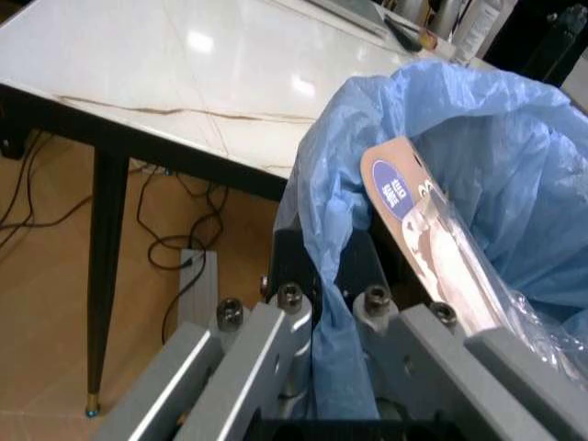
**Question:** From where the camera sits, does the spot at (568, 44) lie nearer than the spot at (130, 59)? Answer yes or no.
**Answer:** No.

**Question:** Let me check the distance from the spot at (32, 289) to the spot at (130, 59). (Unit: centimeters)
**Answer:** 84.6

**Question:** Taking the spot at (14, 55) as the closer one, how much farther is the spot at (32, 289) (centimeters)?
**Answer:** 59.2

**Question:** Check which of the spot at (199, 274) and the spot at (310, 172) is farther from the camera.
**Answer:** spot at (199, 274)

